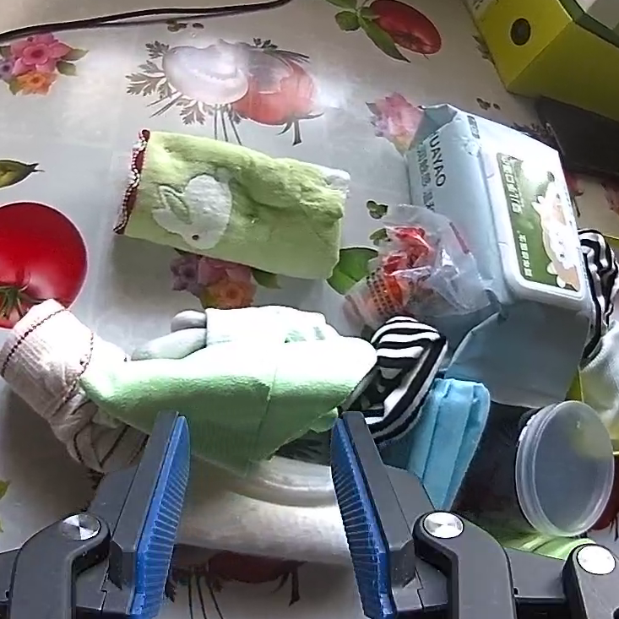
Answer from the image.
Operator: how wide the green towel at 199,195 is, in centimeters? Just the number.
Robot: 5.6
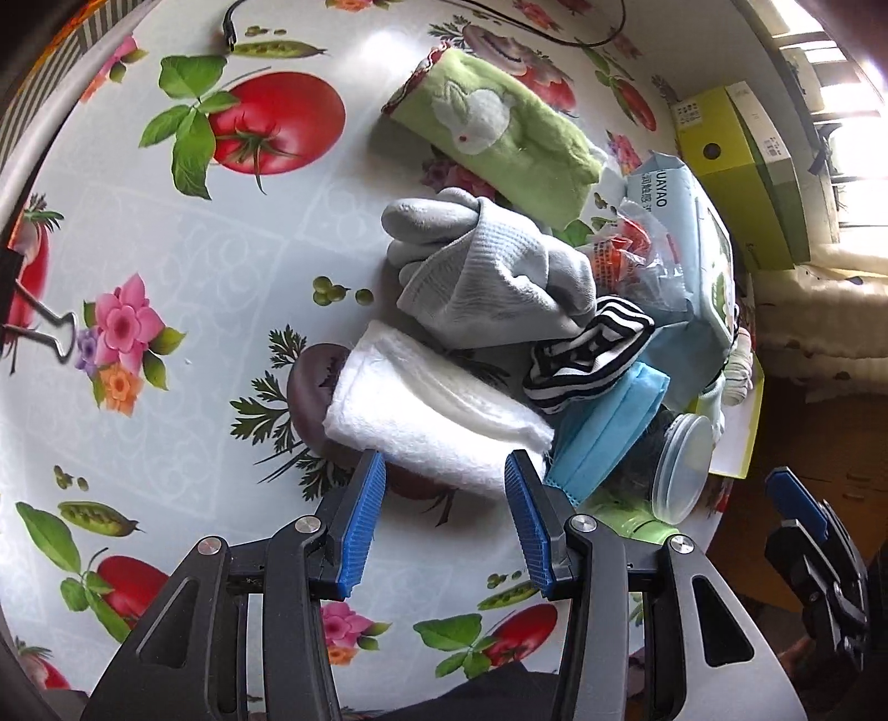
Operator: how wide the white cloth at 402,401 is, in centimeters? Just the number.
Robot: 4.5
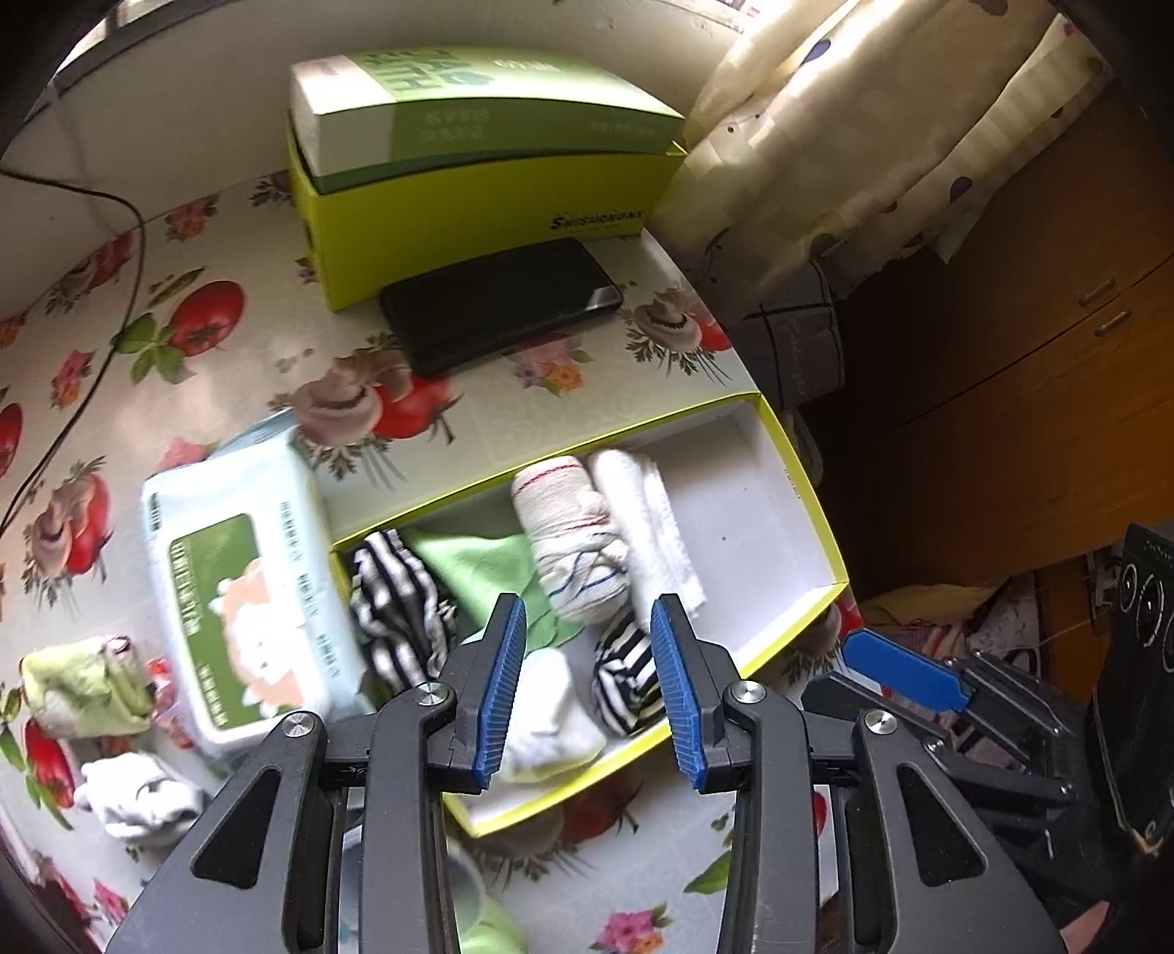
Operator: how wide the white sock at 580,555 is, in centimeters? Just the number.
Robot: 4.1
